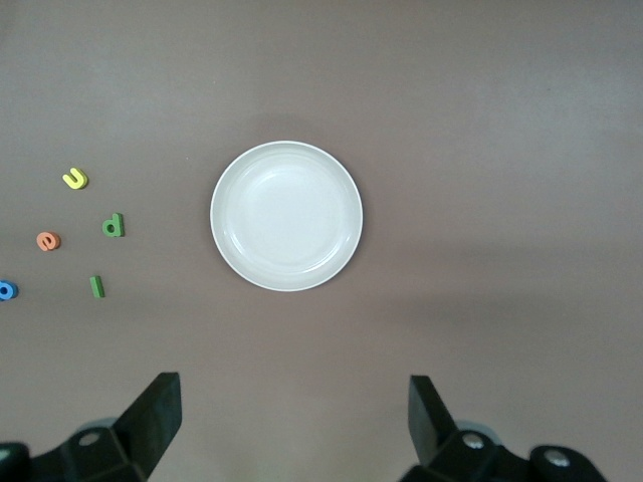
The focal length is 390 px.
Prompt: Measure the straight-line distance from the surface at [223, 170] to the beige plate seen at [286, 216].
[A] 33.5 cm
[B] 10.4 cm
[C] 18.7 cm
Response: [B] 10.4 cm

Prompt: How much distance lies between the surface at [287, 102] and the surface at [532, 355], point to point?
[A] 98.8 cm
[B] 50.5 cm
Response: [B] 50.5 cm

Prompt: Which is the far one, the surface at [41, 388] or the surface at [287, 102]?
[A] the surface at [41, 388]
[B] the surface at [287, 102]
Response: [A] the surface at [41, 388]

